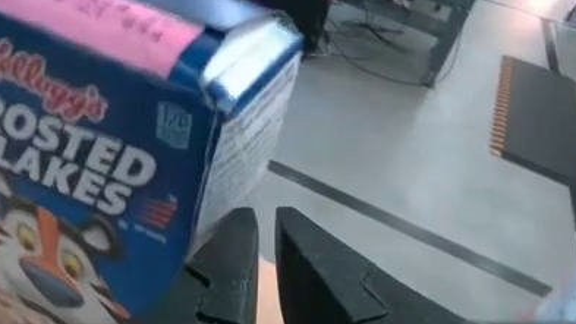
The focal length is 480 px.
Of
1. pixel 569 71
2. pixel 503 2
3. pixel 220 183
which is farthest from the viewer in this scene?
pixel 503 2

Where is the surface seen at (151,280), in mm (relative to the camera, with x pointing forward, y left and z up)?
(106, 31, -27)

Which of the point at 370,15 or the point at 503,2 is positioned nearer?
the point at 370,15

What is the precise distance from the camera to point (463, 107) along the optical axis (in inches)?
106.66

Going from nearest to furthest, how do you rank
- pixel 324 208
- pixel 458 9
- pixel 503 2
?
pixel 324 208 < pixel 458 9 < pixel 503 2

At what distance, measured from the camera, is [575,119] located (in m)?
2.957

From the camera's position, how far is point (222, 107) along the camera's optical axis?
7.8cm

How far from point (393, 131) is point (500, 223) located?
619mm

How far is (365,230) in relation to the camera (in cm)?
173.8

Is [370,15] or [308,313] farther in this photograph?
[370,15]

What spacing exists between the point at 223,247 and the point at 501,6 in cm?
499.2

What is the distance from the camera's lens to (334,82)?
2.568 meters

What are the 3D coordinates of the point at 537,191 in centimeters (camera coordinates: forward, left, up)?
(224.2, -107.8, -12.5)

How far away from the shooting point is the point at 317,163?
1966 mm

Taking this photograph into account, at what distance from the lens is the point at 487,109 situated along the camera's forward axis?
2779 millimetres

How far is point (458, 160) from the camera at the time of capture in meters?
2.269

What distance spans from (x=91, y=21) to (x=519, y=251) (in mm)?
2032

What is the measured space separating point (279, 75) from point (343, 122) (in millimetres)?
2206

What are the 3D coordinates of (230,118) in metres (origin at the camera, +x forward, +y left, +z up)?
(0.082, 0.010, 0.008)

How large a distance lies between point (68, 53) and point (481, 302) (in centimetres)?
173.6

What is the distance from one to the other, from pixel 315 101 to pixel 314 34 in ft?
1.540

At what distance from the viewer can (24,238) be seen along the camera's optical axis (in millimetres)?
114

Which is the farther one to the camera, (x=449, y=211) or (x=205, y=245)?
(x=449, y=211)
